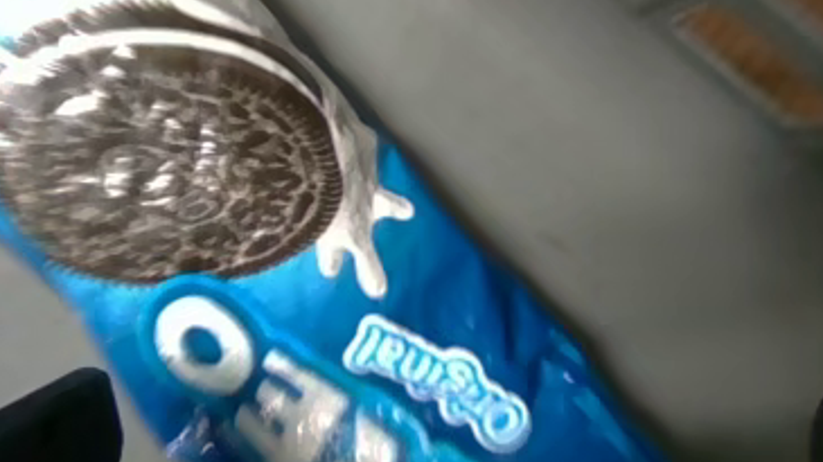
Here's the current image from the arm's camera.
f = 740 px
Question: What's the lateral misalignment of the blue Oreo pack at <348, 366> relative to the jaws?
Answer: left 15 millimeters

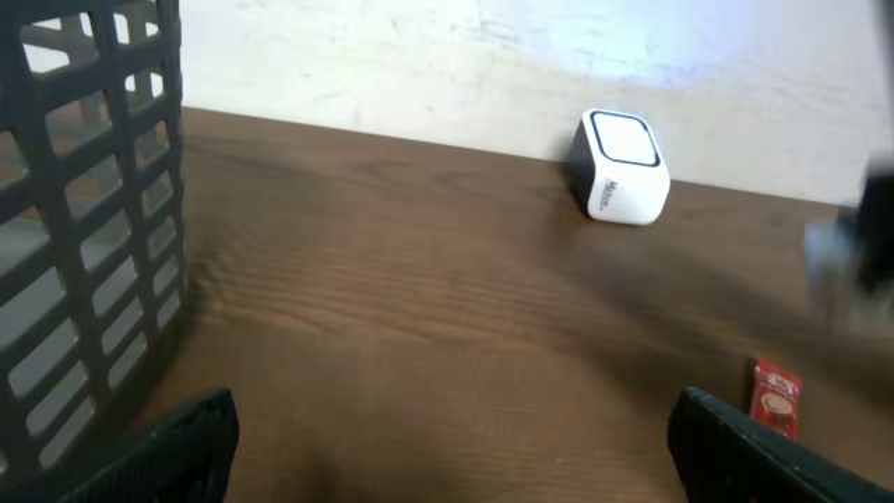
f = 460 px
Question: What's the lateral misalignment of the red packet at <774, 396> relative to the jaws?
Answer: right 239 millimeters

